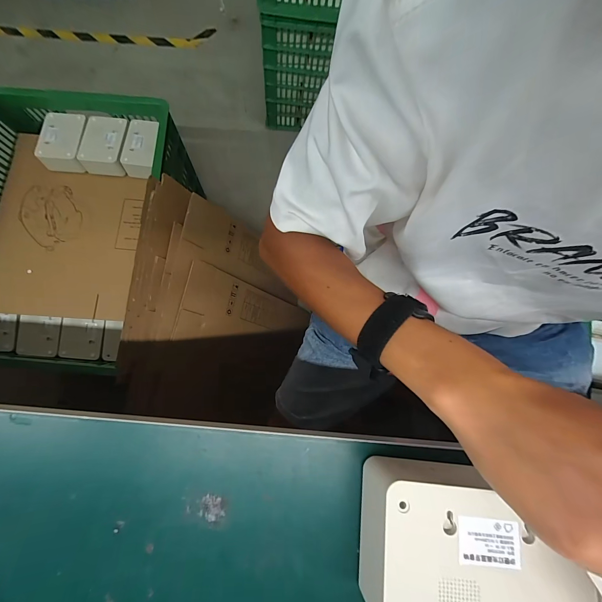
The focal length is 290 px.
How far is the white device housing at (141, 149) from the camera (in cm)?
75.5
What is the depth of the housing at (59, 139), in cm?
75.8
